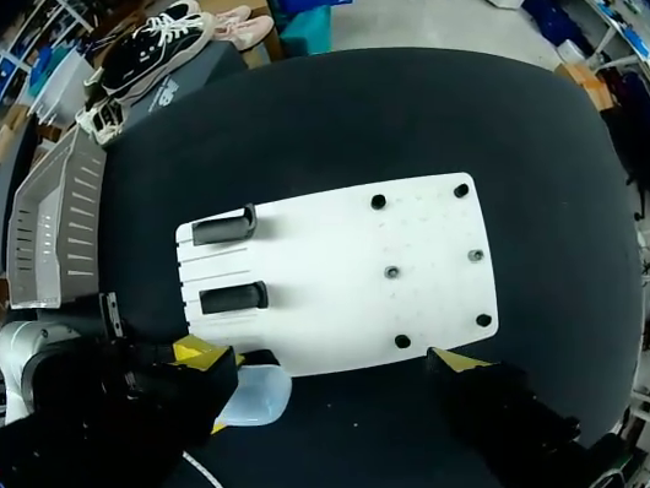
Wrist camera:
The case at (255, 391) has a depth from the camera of 0.111 m.
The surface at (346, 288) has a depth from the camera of 0.215 m.
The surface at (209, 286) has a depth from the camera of 0.226 m.
